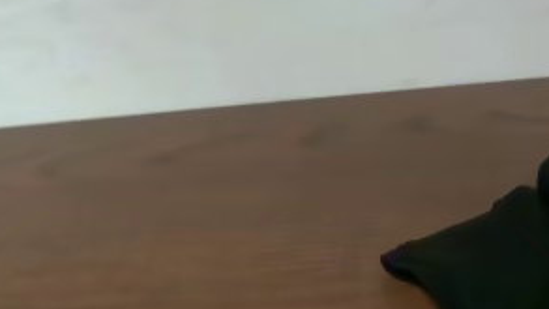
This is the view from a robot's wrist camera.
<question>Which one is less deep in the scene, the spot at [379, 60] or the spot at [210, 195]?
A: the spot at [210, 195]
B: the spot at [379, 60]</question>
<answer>A: the spot at [210, 195]</answer>
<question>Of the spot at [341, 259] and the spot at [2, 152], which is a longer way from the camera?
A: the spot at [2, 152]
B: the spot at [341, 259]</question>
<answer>A: the spot at [2, 152]</answer>
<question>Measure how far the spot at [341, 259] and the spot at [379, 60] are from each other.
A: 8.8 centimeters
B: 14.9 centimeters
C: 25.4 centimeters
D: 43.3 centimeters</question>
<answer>C: 25.4 centimeters</answer>
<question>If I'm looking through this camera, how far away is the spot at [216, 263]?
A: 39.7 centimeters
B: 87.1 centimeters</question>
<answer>A: 39.7 centimeters</answer>
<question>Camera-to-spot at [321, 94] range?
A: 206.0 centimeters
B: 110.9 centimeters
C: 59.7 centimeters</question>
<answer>C: 59.7 centimeters</answer>
